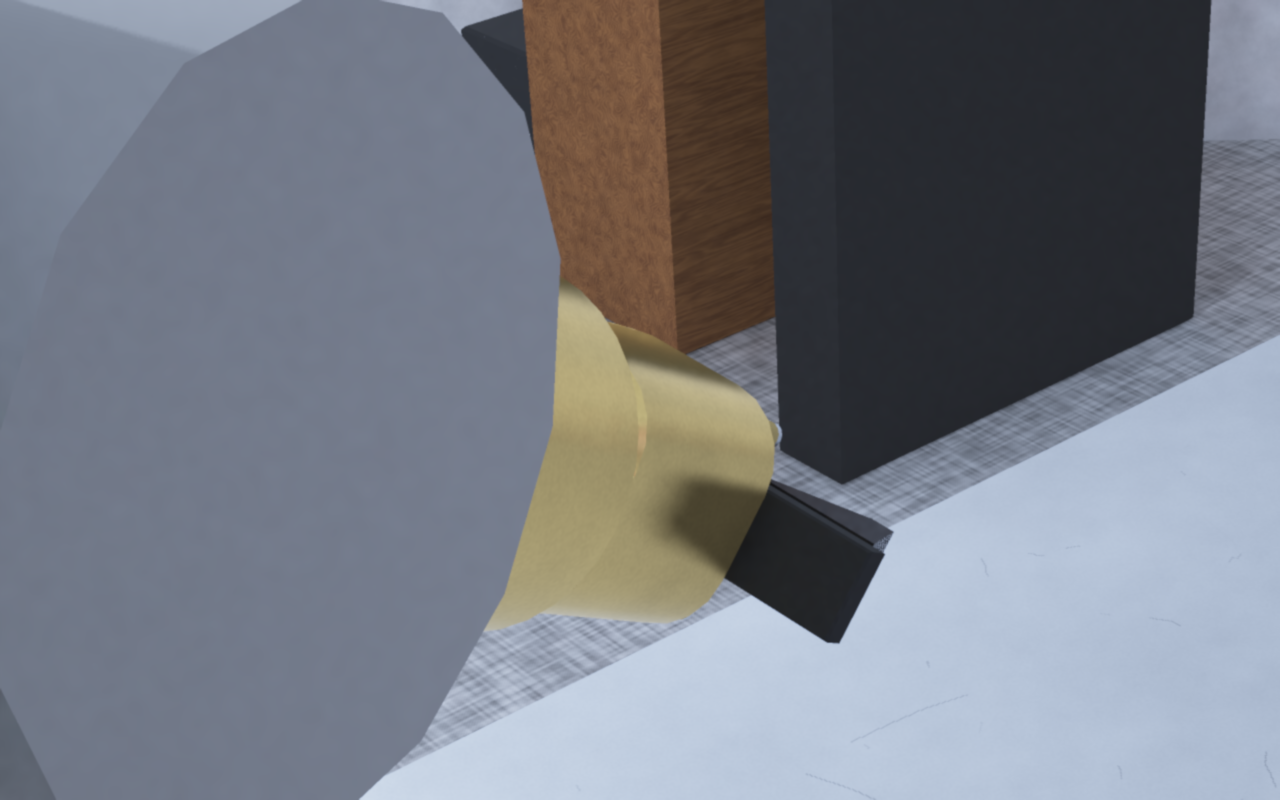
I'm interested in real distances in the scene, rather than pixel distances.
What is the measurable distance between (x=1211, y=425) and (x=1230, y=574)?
85 mm

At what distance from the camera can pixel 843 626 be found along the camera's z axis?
17.01 inches

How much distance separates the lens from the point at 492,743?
0.649 m

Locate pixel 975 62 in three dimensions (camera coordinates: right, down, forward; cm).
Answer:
(28.5, -28.6, 211.2)

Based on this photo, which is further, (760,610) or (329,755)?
(760,610)

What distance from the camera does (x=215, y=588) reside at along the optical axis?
0.886ft

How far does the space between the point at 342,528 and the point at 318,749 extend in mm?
27

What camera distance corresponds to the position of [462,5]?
2807mm

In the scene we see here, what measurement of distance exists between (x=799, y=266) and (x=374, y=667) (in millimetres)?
1850

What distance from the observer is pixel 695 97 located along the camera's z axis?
2.321 m

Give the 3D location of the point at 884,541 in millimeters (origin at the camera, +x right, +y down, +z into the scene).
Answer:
(46, 27, 470)

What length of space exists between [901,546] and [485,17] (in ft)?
7.083

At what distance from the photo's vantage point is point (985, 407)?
7.497ft

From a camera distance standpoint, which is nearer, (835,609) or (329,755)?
(329,755)

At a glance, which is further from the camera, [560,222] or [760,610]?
[560,222]

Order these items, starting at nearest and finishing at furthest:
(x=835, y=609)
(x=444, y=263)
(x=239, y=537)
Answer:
(x=239, y=537) → (x=444, y=263) → (x=835, y=609)

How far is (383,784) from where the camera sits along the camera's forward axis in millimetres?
636

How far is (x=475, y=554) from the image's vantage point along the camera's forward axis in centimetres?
31.5

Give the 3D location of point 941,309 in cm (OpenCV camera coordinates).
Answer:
(26.6, -8.0, 219.8)

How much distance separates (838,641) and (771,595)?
0.046 feet

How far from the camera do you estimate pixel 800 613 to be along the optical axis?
43.3 cm

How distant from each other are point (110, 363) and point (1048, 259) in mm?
2066

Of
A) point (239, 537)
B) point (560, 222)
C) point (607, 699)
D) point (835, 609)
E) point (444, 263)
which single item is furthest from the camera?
point (560, 222)
